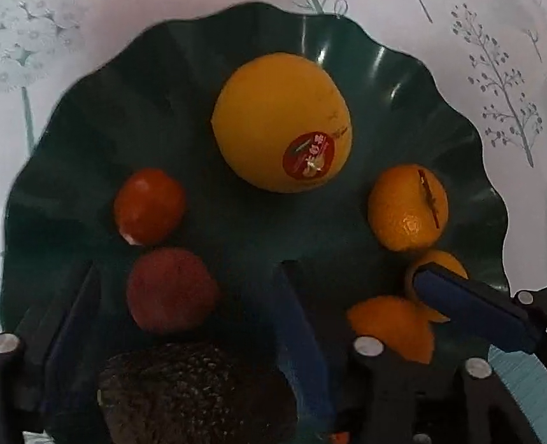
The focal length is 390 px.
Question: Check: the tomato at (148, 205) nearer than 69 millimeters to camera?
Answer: no

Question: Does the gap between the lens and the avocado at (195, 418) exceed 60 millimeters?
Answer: yes

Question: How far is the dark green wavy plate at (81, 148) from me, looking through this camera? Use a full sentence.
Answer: The dark green wavy plate at (81, 148) is at a depth of 138 millimeters.

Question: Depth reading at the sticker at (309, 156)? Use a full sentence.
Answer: The estimated depth of the sticker at (309, 156) from the camera is 137 millimeters.

